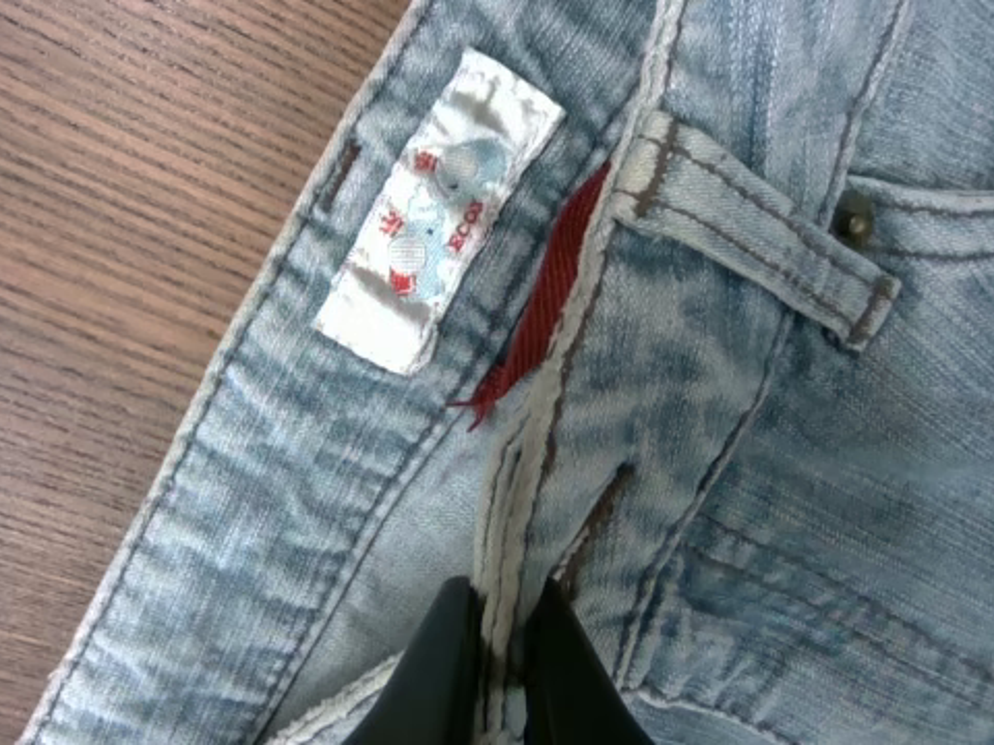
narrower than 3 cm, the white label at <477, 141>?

Yes.

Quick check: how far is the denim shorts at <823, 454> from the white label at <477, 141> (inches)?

The segment joining the denim shorts at <823, 454> and the white label at <477, 141> has a length of 3 in.

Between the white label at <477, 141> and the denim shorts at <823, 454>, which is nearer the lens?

The denim shorts at <823, 454> and the white label at <477, 141> differ in depth, and the closer of them is the white label.

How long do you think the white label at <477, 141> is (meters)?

The length of the white label at <477, 141> is about 0.05 m.

